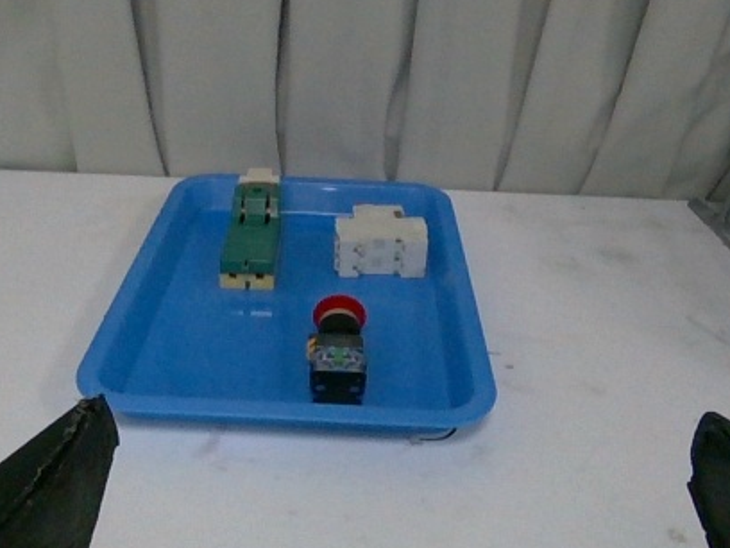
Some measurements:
Query: What depth does the camera see the point at [469, 133] at?
Result: About 704 millimeters
Query: Find out if the point at [616, 264] is farther than 1200 millimeters from the camera
Result: No
Query: The point at [421, 4] — depth?
Result: About 628 millimeters
Query: Range to the point at [81, 391]?
Result: About 422 millimeters
Query: Give the depth of the point at [439, 461] relative to the camera.
Result: About 441 millimeters
Query: Depth estimate for the point at [523, 29], please.
Result: About 652 millimeters
Query: the point at [423, 140] further than 1500 millimeters from cam
Result: No
Query: Straight-line distance, the point at [81, 391] to the point at [439, 461]?
Result: About 220 millimeters
